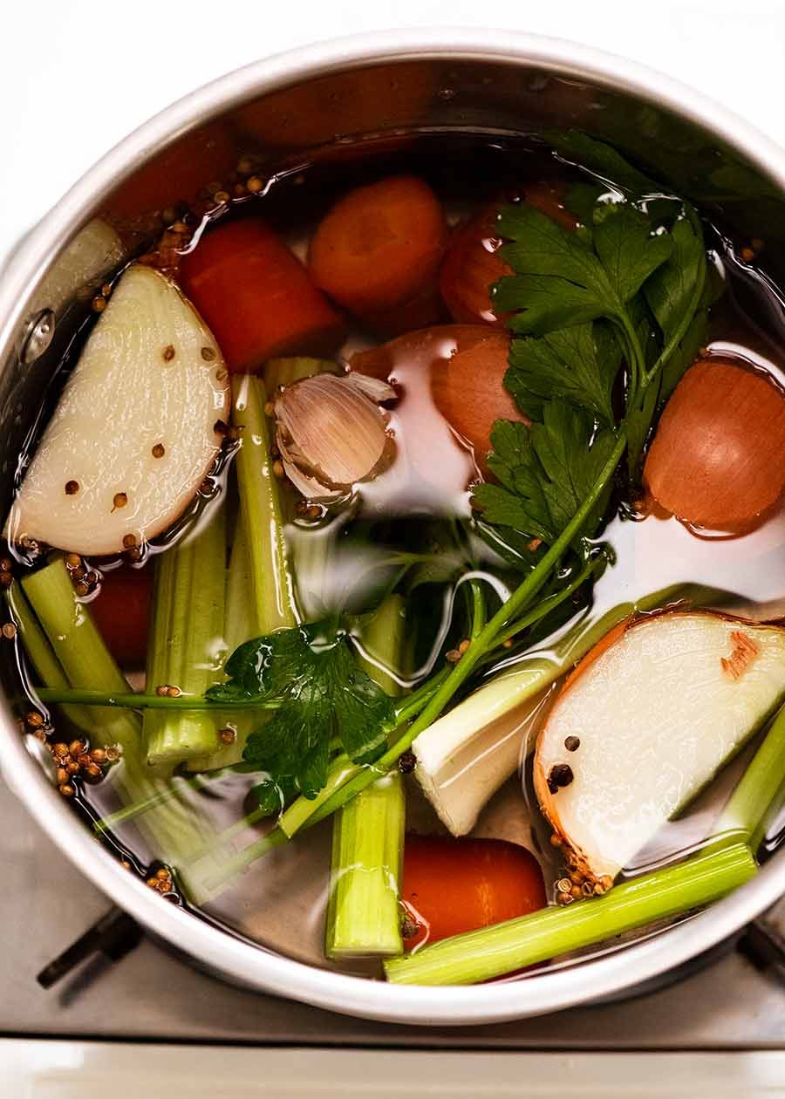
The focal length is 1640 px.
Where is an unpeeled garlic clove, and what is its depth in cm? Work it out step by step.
Position in the image: (332, 432)
Endpoints: (303, 494), (358, 374)
Span in pixels = sqrt((358 - 303)^2 + (494 - 374)^2) = 132 px
Real span ≈ 3.4 cm
Distance from the camera = focal length * real span / span in pixels = 1640 * 3.4 / 132 = 42.2 cm
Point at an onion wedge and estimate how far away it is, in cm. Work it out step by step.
Position in the image: (129, 426)
Endpoints: (74, 550), (184, 298)
Span in pixels = sqrt((184 - 74)^2 + (550 - 298)^2) = 275 px
Real span ≈ 7.0 cm
Distance from the camera = focal length * real span / span in pixels = 1640 * 7.0 / 275 = 41.7 cm
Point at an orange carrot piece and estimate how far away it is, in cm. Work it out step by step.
Position in the image: (257, 296)
Endpoints: (199, 242), (326, 355)
Span in pixels = sqrt((326 - 199)^2 + (355 - 242)^2) = 170 px
Real span ≈ 4.5 cm
Distance from the camera = focal length * real span / span in pixels = 1640 * 4.5 / 170 = 43.4 cm
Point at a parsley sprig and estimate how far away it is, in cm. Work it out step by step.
Position in the image: (306, 706)
Endpoints: (273, 633), (325, 781)
Span in pixels = sqrt((325 - 273)^2 + (781 - 633)^2) = 157 px
Real span ≈ 3.8 cm
Distance from the camera = focal length * real span / span in pixels = 1640 * 3.8 / 157 = 39.7 cm
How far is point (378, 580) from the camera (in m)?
0.423
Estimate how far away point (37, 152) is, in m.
0.456
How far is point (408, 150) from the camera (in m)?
0.438
